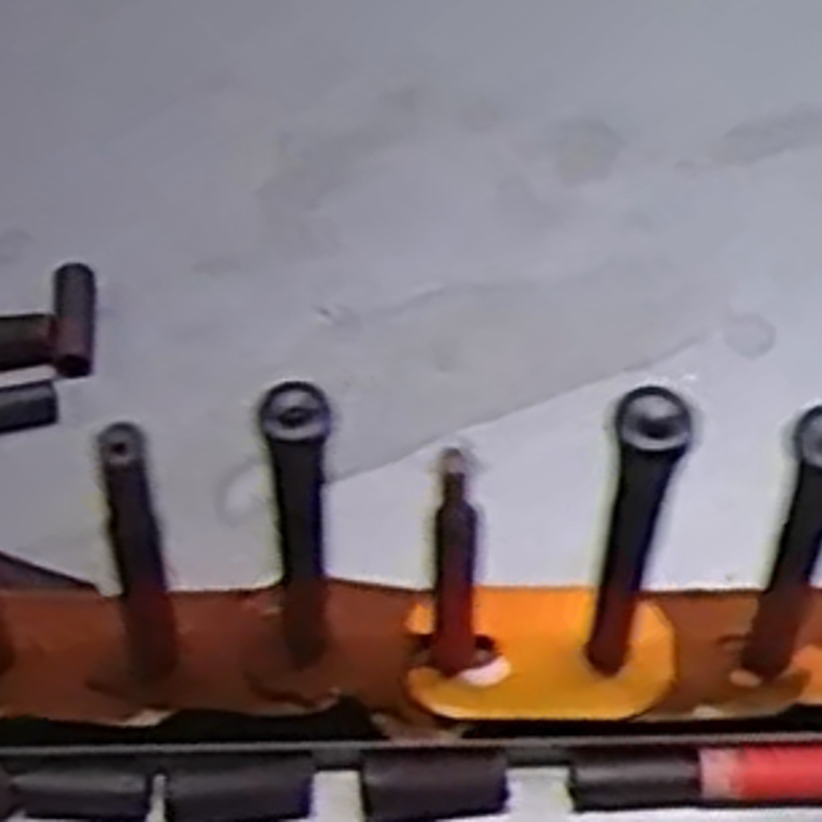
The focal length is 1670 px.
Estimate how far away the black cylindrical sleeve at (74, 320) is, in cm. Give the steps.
Edge pixels: (76, 262), (71, 378)
Real span ≈ 4.6 cm
Apparent span = √((76 − 71)² + (378 − 262)²) = 116 px
Distance = focal length × real span ÷ apparent span = 1670 × 4.6 ÷ 116 = 66.2 cm
